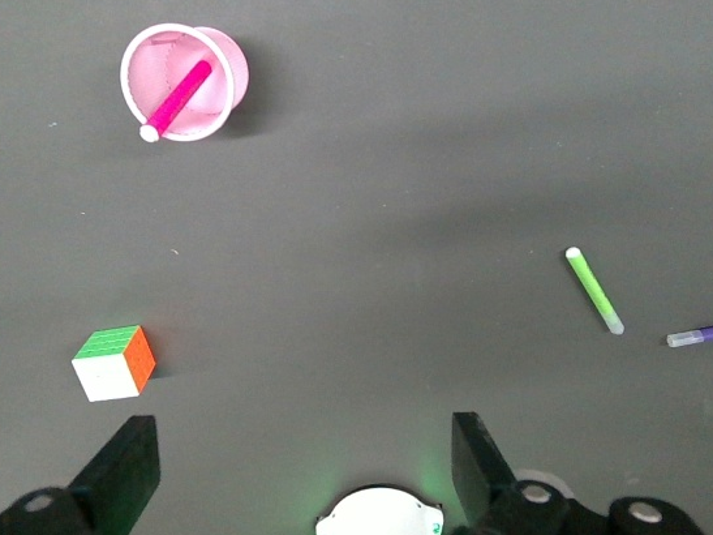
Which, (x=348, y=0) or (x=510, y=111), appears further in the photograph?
(x=510, y=111)

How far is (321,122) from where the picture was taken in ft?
1.66

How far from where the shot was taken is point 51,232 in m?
0.55

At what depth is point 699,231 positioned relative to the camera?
0.57m

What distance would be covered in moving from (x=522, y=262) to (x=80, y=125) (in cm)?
49.7

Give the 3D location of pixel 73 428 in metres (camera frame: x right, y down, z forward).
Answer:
(-0.384, 0.219, 0.673)

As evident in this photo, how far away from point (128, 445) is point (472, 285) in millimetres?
502

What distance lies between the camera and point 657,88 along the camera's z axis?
50.1 centimetres

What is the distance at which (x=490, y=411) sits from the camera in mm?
677

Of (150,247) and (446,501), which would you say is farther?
(446,501)

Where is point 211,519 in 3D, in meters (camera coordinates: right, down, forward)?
(-0.218, 0.380, 0.759)

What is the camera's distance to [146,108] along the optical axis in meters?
0.41

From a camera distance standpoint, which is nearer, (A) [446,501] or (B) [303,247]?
(B) [303,247]

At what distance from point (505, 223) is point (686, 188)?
194 mm

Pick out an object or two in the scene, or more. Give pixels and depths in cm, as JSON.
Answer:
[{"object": "colour cube", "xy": [114, 363], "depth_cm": 56.3}]

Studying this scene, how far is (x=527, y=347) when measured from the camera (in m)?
0.63

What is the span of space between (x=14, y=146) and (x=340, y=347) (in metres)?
0.42

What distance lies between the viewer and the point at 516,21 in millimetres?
471
